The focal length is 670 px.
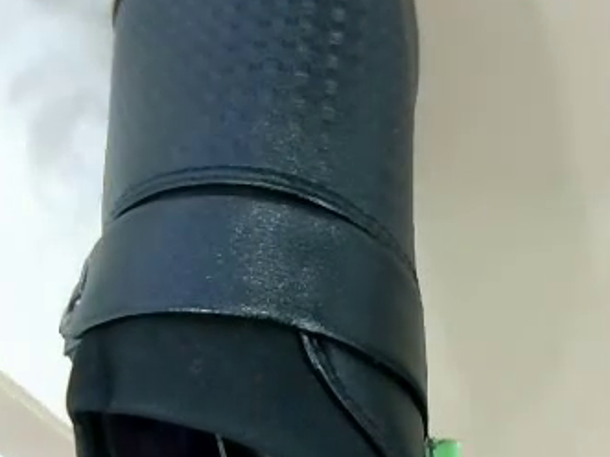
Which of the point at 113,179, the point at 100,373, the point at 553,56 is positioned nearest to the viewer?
the point at 100,373

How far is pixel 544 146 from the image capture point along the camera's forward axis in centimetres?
36.7

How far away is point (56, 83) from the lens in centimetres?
31.2

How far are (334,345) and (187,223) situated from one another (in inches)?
1.18

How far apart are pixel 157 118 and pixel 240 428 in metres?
0.057

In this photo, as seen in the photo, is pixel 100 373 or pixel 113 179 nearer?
pixel 100 373

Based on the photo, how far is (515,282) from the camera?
38.4cm

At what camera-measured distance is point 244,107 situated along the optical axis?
113 mm

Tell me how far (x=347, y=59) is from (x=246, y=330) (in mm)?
55

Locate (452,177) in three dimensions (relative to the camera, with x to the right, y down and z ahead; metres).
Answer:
(0.086, -0.030, 0.385)

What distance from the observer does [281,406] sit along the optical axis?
9.2 centimetres

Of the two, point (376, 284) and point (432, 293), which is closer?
point (376, 284)

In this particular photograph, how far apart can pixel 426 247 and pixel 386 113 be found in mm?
280

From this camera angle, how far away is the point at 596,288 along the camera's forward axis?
37.1 cm

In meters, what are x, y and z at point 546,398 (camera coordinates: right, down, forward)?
(0.150, 0.106, 0.389)

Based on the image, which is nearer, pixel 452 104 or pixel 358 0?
pixel 358 0

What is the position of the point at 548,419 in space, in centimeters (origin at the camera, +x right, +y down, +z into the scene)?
(15.3, 12.1, 39.1)

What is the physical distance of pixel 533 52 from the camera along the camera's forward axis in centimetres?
36.1

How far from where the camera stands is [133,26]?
0.427ft

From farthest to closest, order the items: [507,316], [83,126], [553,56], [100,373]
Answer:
1. [507,316]
2. [553,56]
3. [83,126]
4. [100,373]

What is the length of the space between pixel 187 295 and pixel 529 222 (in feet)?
1.039

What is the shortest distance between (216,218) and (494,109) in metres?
0.302

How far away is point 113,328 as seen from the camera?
10.0 cm
